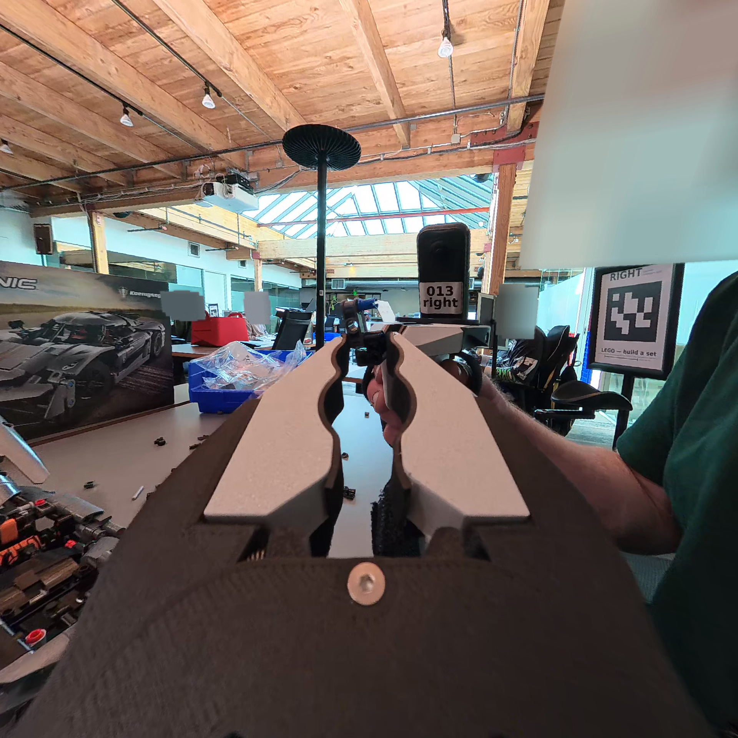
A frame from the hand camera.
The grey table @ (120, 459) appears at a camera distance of 0.42 m.
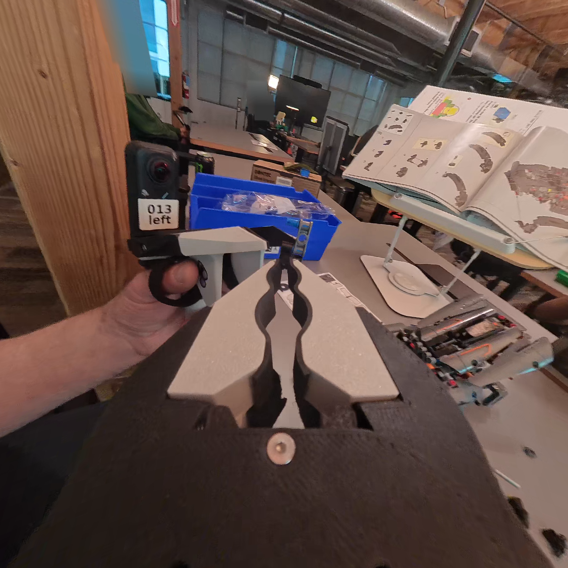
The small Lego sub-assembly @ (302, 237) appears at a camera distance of 0.15 m.
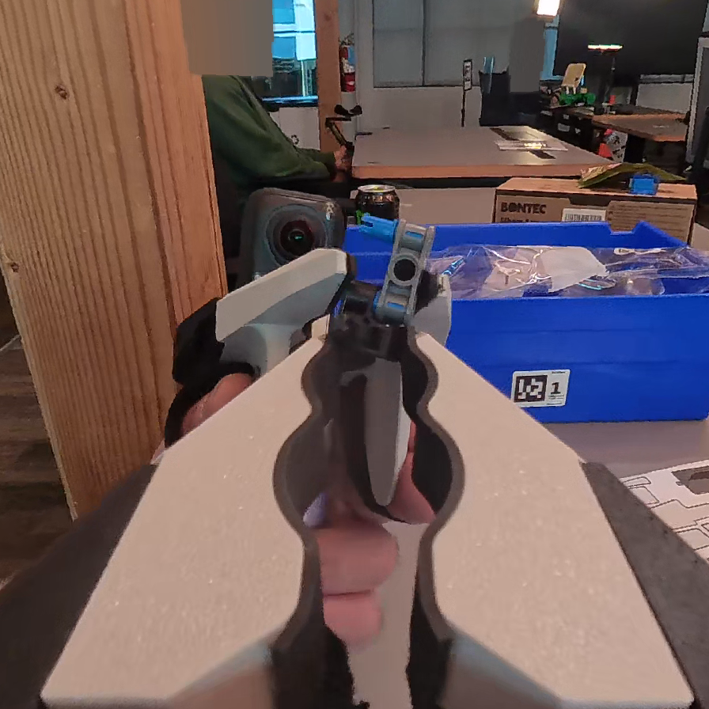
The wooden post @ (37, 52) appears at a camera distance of 0.54 m.
